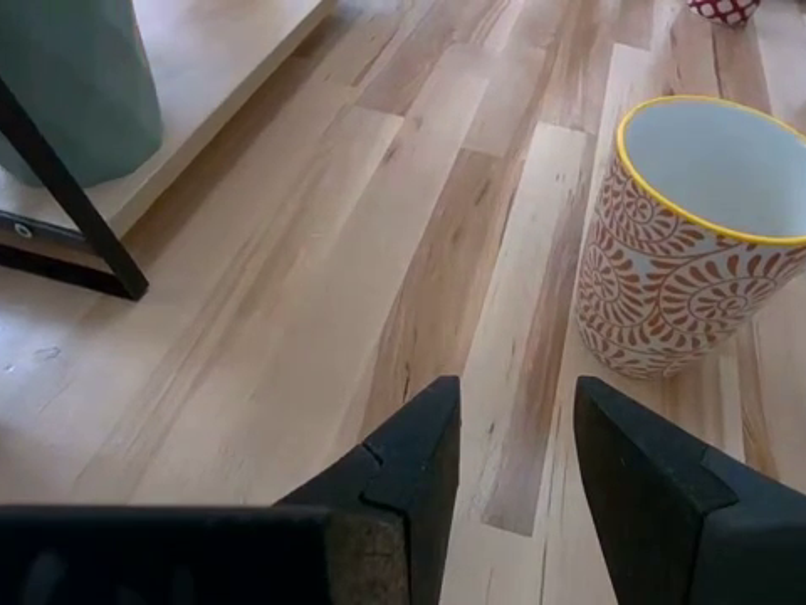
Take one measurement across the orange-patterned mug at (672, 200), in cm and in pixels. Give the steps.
Real size ~ 8.5 cm
Edges: (617, 130), (756, 307)
Apparent size = sqrt((756 - 617)**2 + (307 - 130)**2) = 225 px
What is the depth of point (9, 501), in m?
0.200
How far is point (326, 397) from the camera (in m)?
0.240
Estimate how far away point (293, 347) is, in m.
0.253
